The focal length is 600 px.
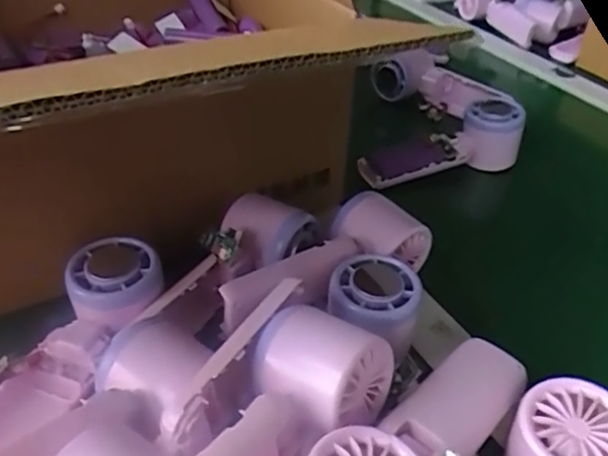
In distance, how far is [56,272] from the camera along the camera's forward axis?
432 mm

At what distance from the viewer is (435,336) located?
0.410m

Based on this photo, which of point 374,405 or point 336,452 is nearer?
point 336,452

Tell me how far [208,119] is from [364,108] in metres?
0.440

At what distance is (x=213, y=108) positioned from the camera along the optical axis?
11.53 inches

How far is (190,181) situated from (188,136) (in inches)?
3.42

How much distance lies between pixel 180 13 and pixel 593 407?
44.7 cm

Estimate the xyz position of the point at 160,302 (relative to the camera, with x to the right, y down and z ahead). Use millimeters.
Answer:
(-85, 44, 357)

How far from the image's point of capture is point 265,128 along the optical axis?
0.368m

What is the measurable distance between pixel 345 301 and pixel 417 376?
0.200ft

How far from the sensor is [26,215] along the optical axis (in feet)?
1.115

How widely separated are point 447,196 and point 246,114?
320 mm

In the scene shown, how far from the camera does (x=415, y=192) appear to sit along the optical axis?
1.861ft

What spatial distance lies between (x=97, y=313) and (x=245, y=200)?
0.416 feet

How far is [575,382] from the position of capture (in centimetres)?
30.4

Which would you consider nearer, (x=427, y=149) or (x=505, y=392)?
(x=505, y=392)

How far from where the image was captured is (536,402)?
0.984 feet

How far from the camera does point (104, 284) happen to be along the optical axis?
0.348 meters

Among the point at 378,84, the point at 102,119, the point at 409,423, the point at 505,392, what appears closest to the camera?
the point at 102,119

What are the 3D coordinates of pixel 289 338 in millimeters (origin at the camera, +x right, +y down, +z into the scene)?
(-7, 55, 299)

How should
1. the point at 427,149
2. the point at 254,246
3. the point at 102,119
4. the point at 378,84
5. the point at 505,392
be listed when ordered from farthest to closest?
the point at 378,84 > the point at 427,149 > the point at 254,246 > the point at 505,392 > the point at 102,119

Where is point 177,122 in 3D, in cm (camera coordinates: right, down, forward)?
(-6.1, -5.0, 28.8)

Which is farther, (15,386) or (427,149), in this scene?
(427,149)
